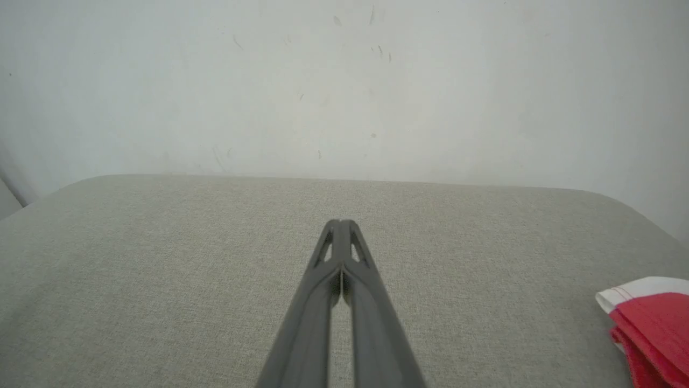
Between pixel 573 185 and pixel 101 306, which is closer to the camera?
pixel 101 306

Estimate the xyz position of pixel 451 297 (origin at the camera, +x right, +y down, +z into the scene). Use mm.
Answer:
(100, 96, 244)

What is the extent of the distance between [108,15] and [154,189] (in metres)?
0.387

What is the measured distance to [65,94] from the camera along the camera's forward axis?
611 mm

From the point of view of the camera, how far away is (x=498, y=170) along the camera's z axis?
0.573 m

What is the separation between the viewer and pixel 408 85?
1.667ft

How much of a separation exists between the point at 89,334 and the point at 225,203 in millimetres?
209

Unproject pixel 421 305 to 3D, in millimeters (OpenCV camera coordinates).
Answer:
(69, 101, 237)

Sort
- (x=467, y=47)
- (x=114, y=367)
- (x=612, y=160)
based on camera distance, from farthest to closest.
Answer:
(x=612, y=160) > (x=467, y=47) > (x=114, y=367)

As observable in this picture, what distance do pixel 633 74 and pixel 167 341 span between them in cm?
78.0

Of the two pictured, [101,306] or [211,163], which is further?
[211,163]

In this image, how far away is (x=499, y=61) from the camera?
46.5 centimetres

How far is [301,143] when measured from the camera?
0.602 m

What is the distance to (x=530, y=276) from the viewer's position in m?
0.265

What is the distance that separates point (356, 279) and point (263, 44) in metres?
0.548

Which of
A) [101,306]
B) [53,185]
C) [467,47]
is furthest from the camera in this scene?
[53,185]

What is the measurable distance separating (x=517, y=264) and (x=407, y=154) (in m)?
0.346

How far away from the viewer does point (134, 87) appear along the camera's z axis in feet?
1.907

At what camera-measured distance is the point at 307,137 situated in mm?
592

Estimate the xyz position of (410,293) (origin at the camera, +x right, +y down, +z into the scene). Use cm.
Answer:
(6.2, 9.3, 24.8)

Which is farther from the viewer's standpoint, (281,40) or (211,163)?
(211,163)

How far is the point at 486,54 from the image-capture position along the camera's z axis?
462 mm

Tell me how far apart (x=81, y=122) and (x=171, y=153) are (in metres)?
0.251
